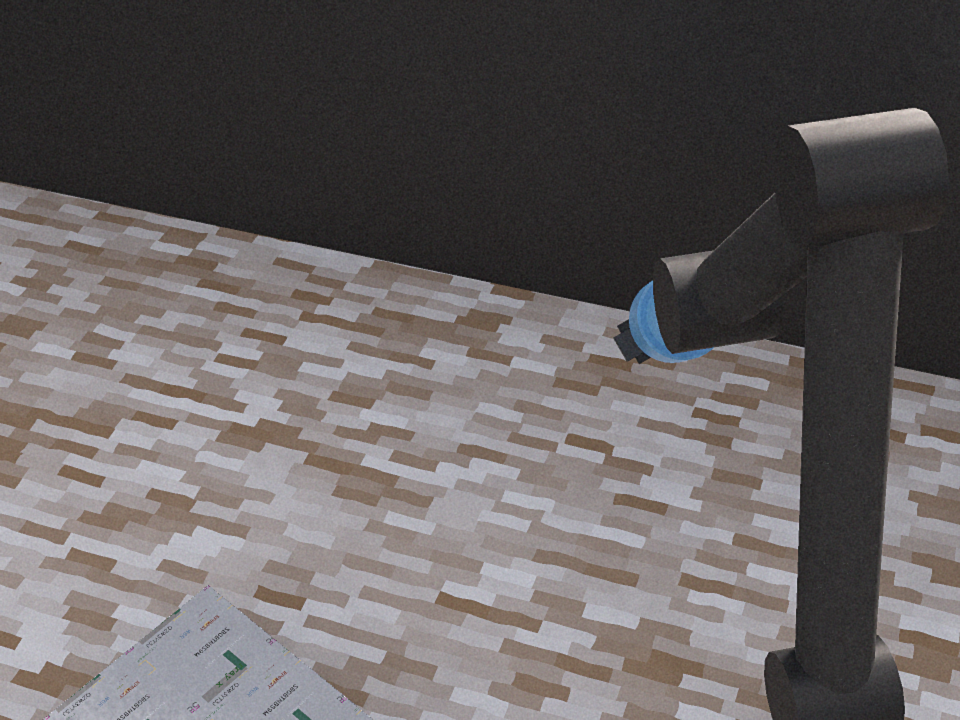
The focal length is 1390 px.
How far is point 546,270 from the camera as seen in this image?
4.162ft

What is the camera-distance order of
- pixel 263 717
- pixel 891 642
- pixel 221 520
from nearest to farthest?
pixel 263 717 → pixel 891 642 → pixel 221 520

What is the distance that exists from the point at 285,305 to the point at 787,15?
0.530m

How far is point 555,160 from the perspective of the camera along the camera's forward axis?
1.179 m

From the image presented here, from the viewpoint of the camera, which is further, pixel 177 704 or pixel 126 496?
pixel 126 496

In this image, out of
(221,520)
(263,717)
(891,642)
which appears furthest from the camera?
(221,520)

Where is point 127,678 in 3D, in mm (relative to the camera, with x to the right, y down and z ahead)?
(-239, 216, 941)

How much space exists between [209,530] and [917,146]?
0.672 metres

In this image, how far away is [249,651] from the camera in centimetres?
95.4

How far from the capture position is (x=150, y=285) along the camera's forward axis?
4.320 ft

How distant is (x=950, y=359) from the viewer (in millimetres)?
1181

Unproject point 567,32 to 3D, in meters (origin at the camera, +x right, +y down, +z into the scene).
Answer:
(0.069, -0.257, 1.088)

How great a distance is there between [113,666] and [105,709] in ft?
0.110

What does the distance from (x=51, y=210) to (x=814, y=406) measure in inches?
37.24

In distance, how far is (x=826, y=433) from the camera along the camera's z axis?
697 millimetres

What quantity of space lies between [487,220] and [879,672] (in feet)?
1.974

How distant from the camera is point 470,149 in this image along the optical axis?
3.942 feet

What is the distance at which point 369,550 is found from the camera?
3.553 ft

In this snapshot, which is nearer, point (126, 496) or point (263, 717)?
point (263, 717)

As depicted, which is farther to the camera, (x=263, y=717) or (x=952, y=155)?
(x=952, y=155)

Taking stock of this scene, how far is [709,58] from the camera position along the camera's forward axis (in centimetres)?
106.1

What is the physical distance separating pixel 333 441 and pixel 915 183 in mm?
646

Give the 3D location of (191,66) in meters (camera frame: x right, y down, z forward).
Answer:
(-0.259, -0.264, 1.245)
